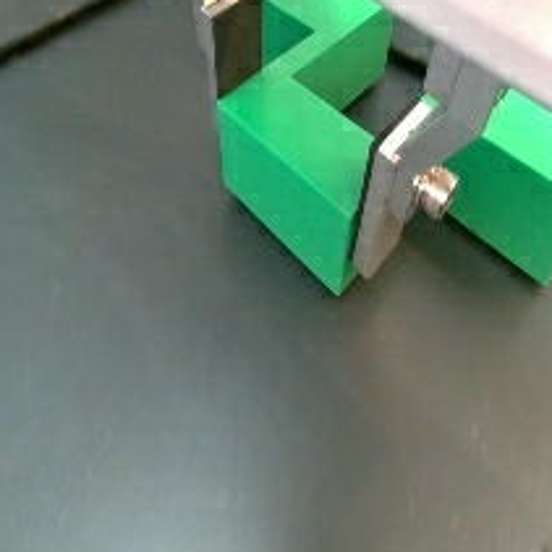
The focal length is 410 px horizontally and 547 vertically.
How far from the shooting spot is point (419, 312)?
0.144 m

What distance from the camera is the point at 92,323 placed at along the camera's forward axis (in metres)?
0.140

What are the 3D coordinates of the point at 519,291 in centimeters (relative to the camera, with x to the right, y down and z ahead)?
(8.8, 0.4, 14.9)

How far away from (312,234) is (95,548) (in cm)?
9.7

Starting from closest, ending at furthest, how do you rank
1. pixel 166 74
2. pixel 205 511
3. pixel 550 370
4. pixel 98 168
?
pixel 205 511 < pixel 550 370 < pixel 98 168 < pixel 166 74

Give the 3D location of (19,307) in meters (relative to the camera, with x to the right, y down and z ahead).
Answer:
(-0.091, 0.008, 0.143)

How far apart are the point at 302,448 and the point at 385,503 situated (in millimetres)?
25

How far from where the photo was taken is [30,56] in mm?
222

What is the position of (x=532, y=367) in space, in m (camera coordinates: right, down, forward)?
(0.084, 0.022, 0.134)

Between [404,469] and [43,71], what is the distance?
0.739 feet

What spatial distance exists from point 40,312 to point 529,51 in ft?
0.492

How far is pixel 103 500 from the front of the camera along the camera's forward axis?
11.3cm

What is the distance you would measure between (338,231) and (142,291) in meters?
0.071

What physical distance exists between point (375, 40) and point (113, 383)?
16.9cm

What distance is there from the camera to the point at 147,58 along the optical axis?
221 millimetres

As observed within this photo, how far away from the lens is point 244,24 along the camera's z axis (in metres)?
0.150

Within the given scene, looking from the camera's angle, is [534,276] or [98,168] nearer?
[534,276]

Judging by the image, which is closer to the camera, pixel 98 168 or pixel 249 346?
pixel 249 346

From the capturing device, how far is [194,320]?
0.464 feet

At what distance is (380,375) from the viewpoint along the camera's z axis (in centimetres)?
13.3

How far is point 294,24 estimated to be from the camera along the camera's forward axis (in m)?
0.193

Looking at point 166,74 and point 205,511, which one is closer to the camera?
point 205,511

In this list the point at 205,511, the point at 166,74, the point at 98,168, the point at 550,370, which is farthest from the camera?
the point at 166,74
